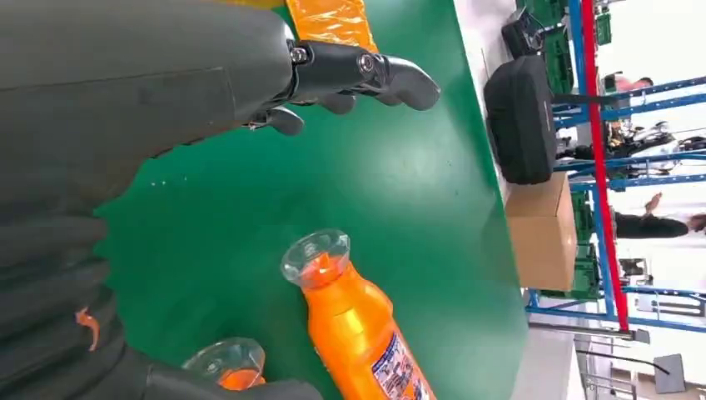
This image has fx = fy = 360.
Q1. 1 m — is the point at 570,113 closer than that to the camera? Yes or no?
A1. no

Q2. How far apart are the point at 570,113 and the point at 371,105 in real space, point to point?
A2. about 2.32 m

Q3. What depth would a depth sensor at the camera report for the point at 371,105?
A3. about 0.44 m

